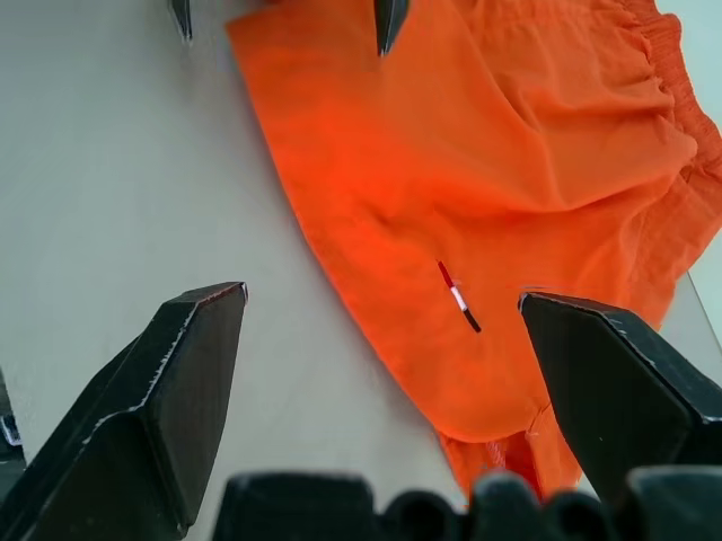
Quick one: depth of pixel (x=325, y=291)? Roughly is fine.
About 19 cm.
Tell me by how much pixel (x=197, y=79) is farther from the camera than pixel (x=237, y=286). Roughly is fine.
About 9 cm.
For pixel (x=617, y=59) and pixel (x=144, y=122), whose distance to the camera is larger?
Pixel (x=617, y=59).
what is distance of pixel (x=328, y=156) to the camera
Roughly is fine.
About 19 cm.
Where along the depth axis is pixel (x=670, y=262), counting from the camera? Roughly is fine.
About 29 cm.
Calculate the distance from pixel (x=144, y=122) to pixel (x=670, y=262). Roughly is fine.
About 32 cm.
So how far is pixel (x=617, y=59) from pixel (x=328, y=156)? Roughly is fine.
About 25 cm.
